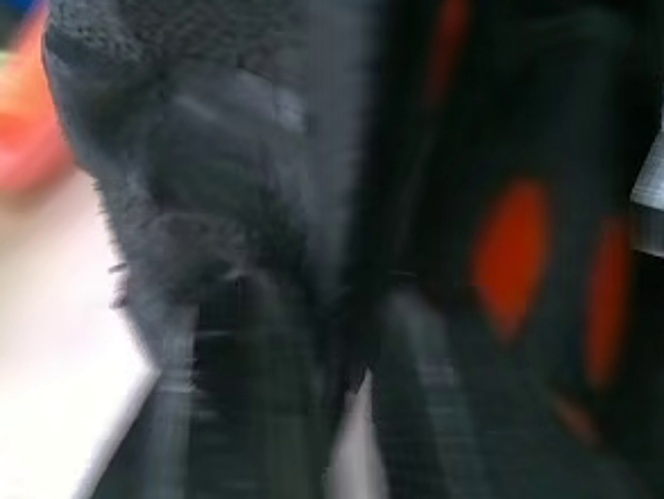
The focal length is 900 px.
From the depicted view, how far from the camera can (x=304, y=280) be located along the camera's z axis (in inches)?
3.85

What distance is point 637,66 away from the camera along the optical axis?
16.4cm

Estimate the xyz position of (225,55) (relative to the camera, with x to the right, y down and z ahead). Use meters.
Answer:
(-0.012, -0.021, 0.096)

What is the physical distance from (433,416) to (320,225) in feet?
0.105

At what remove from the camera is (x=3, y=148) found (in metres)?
0.459

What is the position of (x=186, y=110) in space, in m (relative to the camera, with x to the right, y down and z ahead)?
(-0.017, -0.016, 0.103)

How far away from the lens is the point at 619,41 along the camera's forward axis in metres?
0.168

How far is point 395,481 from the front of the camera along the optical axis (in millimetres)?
73

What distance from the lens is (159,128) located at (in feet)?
0.345

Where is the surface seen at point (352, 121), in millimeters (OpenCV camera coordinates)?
(2, -12, 87)

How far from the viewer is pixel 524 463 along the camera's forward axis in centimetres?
6.5

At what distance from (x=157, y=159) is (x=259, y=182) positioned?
1.5 centimetres

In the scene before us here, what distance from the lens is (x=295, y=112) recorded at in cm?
9.3

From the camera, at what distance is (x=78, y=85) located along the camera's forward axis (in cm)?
10.8
